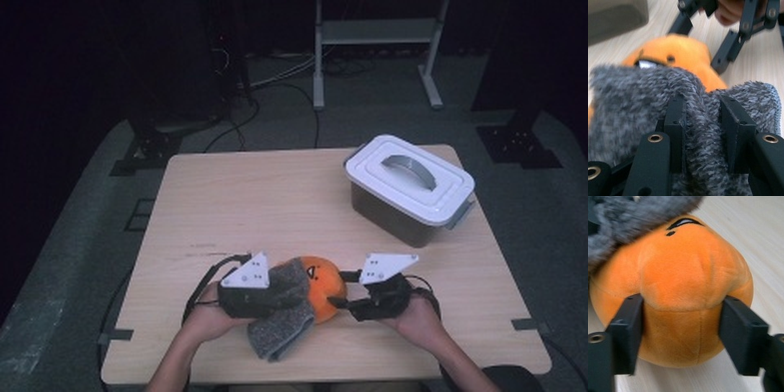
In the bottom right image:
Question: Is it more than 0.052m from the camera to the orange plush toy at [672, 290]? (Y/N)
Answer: Y

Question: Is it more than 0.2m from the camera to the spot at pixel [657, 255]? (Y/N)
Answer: N

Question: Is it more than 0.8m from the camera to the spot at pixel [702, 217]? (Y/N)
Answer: N

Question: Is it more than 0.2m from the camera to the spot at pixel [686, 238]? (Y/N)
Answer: N

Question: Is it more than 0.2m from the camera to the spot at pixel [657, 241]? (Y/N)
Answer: N

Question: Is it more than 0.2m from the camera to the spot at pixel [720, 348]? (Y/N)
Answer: N

